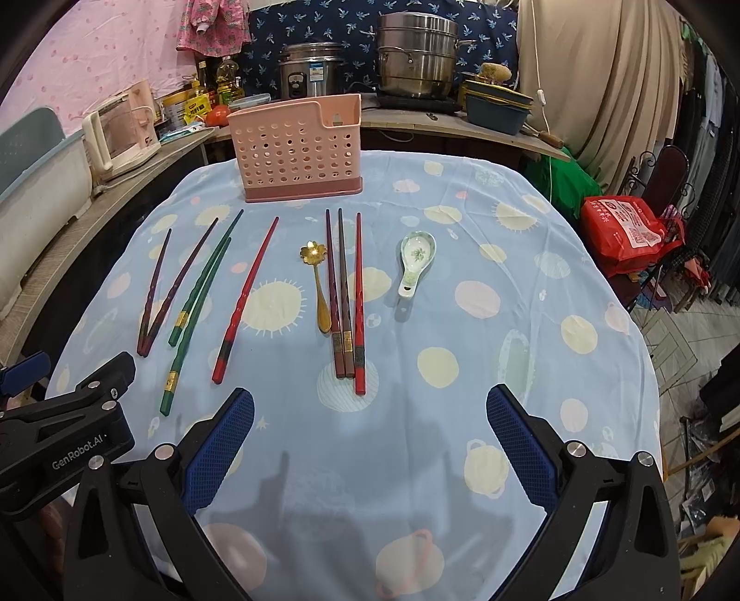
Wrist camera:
Estimate the real-world distance between the spot at pixel (470, 299) and the spot at pixel (491, 121).
A) 15.7 inches
B) 8.5 inches
C) 28.8 inches
D) 4.7 inches
Answer: C)
Report the depth difference of the spot at pixel (491, 121) with respect to the spot at pixel (470, 299).
A) 15.8 inches
B) 7.5 inches
C) 1.7 inches
D) 3.6 inches
Answer: A)
please estimate depth for the spot at pixel (569, 426)
A) 3.1 inches
B) 6.8 inches
Answer: B)
Tell me the distance from the viewpoint to the spot at pixel (159, 264).
A) 28.1 inches
B) 12.0 inches
C) 18.4 inches
D) 43.1 inches
Answer: B)
